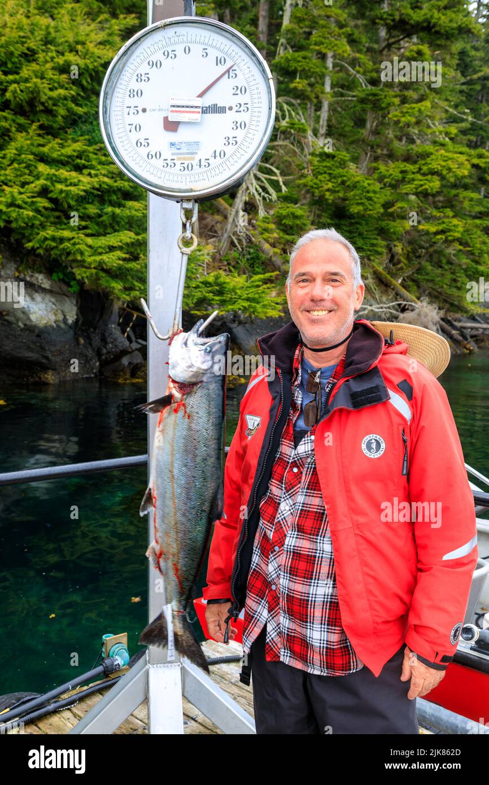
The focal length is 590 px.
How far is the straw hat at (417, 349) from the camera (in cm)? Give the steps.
Opposite edges: (372, 321), (442, 373)
True span ≈ 31.7 cm
Apparent span = √((442 - 372)² + (373 - 321)²) = 87 px
Depth = focal length × true span / apparent span = 590 × 31.7 / 87 = 215.0 cm
